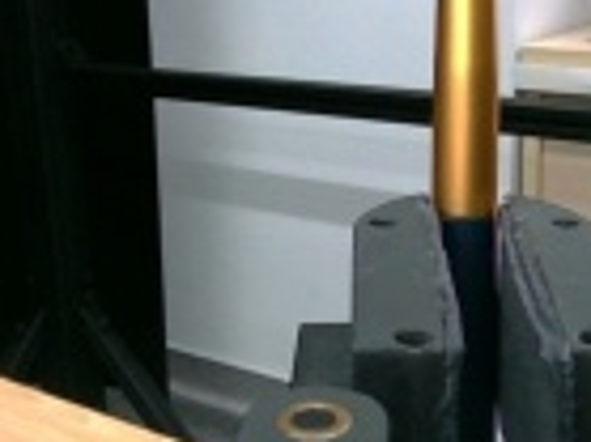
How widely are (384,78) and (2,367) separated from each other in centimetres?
83.8

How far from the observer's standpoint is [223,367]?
191.6 centimetres

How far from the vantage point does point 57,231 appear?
1613mm

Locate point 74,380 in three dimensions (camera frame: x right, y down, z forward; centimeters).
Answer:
(-39.0, 28.7, 170.9)

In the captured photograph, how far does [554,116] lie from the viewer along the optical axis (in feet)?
3.41

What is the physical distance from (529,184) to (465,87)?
1.36m

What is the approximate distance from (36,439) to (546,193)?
3.261 ft

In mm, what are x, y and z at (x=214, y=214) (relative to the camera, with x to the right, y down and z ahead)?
(-151, -12, 1836)

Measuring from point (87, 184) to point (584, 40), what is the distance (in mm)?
877

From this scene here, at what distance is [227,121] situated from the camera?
1.76 metres

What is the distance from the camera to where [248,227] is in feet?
5.87

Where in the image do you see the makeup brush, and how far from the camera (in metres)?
(461, 31), 0.088 metres

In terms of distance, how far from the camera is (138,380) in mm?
1745

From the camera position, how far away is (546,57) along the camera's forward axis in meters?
1.31

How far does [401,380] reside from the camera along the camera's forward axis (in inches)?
2.69
